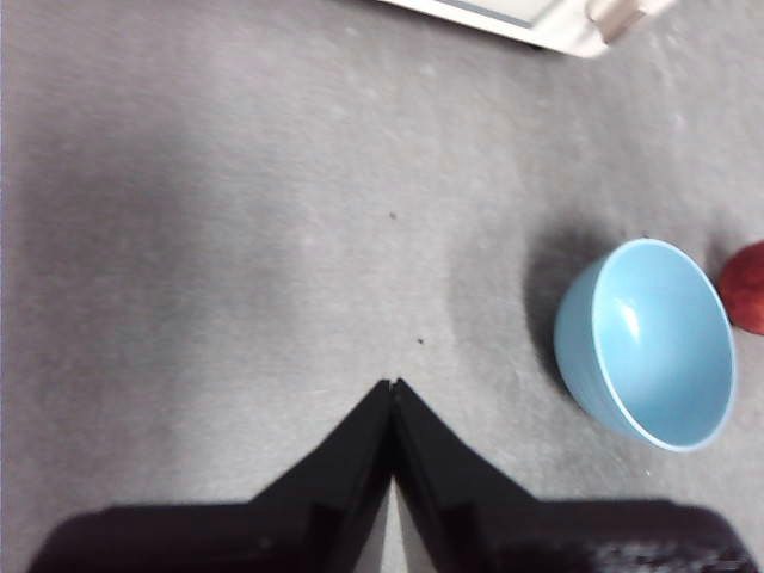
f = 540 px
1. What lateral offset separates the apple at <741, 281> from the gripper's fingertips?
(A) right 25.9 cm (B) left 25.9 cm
(A)
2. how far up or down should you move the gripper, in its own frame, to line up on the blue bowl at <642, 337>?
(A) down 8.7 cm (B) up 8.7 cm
(A)
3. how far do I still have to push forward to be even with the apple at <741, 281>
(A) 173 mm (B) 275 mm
(B)
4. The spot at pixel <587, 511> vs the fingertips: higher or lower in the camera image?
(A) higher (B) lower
(B)
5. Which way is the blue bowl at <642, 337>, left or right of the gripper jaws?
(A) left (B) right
(B)
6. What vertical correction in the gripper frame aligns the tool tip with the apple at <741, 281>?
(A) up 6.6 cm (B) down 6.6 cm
(B)
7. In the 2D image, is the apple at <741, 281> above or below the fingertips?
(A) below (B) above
(B)
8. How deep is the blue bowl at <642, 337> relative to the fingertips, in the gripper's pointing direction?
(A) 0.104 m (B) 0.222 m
(B)
